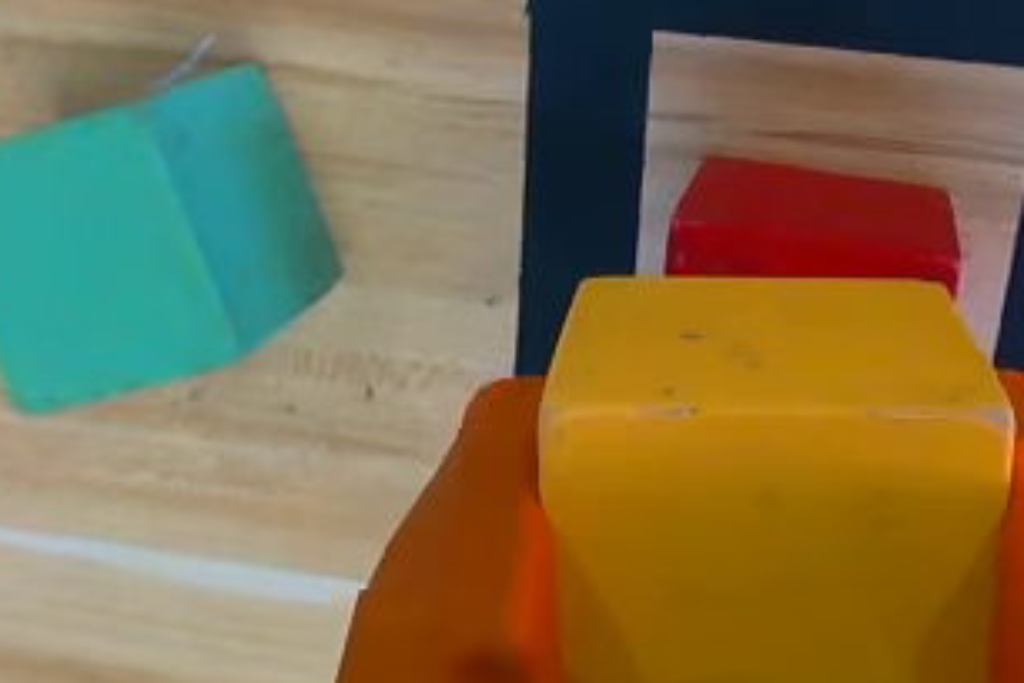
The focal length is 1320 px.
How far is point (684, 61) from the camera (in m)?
0.210
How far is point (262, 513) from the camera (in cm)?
24.8
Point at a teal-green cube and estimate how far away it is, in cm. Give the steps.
Position in the image: (128, 246)
Edges: (93, 115), (175, 377)
Size in the image = √((175 − 93)² + (377 − 115)²) = 275 px
Actual size ≈ 3.9 cm
Distance = focal length × actual size / size in the image = 1320 × 3.9 / 275 = 18.7 cm
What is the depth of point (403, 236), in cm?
22.6
